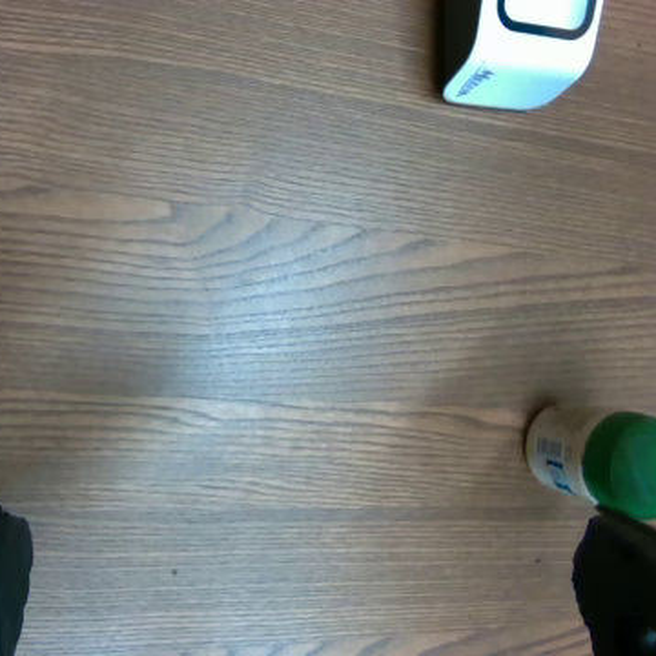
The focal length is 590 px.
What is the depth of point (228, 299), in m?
0.384
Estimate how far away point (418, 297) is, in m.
0.422
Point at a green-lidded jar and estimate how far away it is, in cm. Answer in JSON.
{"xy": [607, 456], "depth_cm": 34.6}
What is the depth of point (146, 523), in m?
0.370
